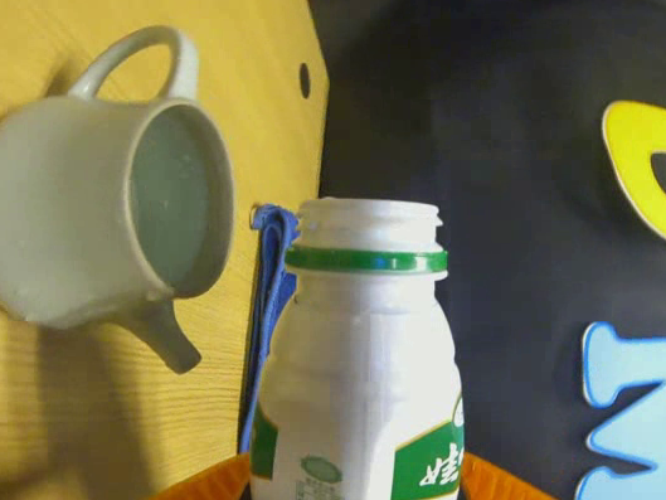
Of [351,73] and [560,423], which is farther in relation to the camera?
[351,73]

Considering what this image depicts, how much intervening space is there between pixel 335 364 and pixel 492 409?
0.42 metres

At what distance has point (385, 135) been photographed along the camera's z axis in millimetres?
580

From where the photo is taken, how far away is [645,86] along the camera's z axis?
0.51m

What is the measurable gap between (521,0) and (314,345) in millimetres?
760

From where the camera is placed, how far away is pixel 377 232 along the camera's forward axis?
0.08 meters

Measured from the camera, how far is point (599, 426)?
36.6 cm

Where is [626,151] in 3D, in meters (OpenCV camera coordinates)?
(0.448, -0.185, 0.487)

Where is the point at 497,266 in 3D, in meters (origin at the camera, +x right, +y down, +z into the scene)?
(0.206, 0.021, 0.475)

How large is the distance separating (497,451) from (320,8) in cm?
78.7

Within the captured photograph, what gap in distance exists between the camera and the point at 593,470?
347 mm

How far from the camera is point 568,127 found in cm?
52.5

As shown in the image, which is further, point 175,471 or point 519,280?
point 519,280

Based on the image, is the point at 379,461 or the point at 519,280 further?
the point at 519,280

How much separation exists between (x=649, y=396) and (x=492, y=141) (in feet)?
1.52

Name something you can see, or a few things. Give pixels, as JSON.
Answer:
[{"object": "white water bottle", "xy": [363, 384]}, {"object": "white teapot", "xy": [86, 213]}, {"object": "blue coaster", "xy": [268, 321]}]

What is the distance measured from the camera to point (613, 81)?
515mm

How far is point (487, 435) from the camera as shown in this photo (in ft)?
1.32
